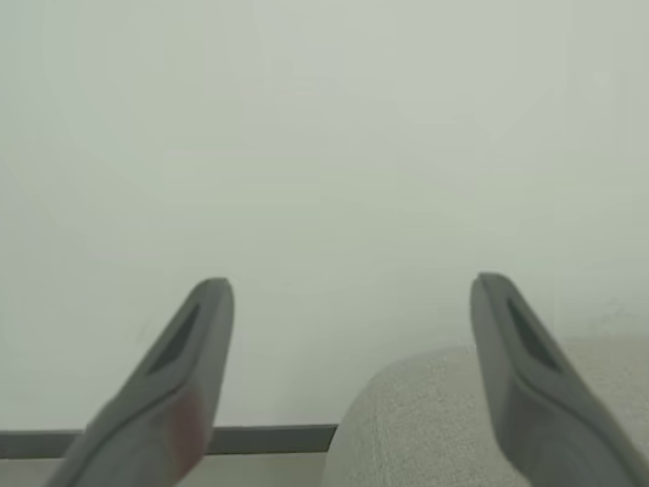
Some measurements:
distance from camera to the spot at <61, 127> (centimeters)	64
the spot at <361, 315> depth (centimeters)	73
depth to the spot at <395, 197> (centimeters)	67
camera range to the spot at <546, 358> (centimeters)	9
farther one between the spot at <395, 432> and the spot at <367, 179>	spot at <367, 179>
the spot at <585, 440> camera range (centimeters)	7
Distance (the spot at <395, 197>, the spot at <61, 127>) (centimeters)	35
